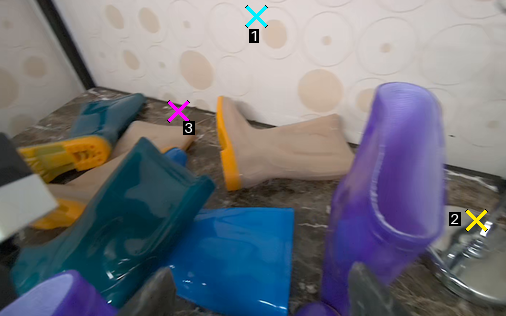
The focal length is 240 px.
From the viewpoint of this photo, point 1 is 0.50 m away.
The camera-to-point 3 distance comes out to 0.69 m.
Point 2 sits 0.40 m from the camera.
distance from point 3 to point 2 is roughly 0.69 m
